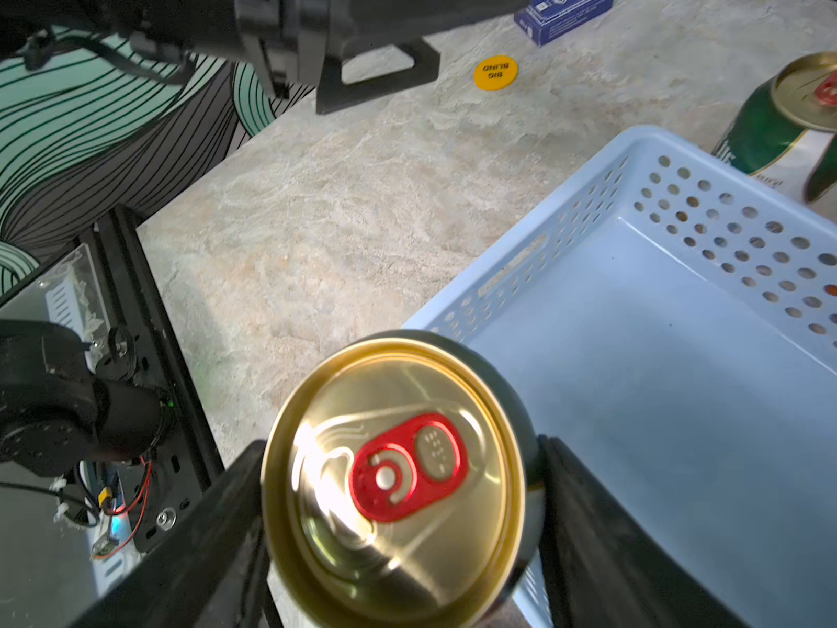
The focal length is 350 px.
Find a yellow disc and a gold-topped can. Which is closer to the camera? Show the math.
Yellow disc: at (495, 75), depth ≈ 43.8 cm
Gold-topped can: at (404, 495), depth ≈ 6.8 cm
Comparison: 6.8 < 43.8
Answer: gold-topped can
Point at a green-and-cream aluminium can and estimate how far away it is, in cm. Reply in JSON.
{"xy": [812, 123], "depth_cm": 18.6}
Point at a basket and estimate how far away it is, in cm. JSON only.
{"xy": [680, 315], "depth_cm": 26.8}
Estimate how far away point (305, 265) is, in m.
0.389
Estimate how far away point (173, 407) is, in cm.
34.1
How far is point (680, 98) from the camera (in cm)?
35.9
